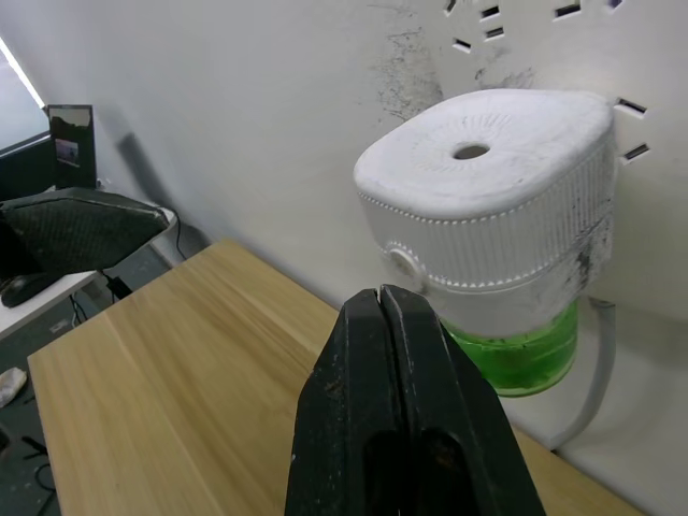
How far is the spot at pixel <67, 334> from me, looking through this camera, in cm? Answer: 54.3
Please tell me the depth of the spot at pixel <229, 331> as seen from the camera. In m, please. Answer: 0.472
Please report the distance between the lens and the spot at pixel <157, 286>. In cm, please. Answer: 58.2
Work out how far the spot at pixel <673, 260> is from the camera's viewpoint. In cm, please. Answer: 12.2
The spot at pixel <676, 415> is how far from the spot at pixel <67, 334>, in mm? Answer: 625
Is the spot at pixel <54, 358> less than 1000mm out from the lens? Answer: Yes.
